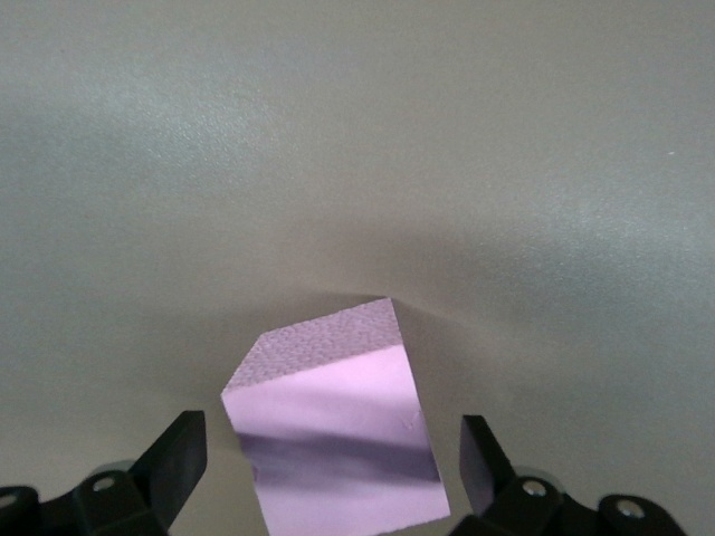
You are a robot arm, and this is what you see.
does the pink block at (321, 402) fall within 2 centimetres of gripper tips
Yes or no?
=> No
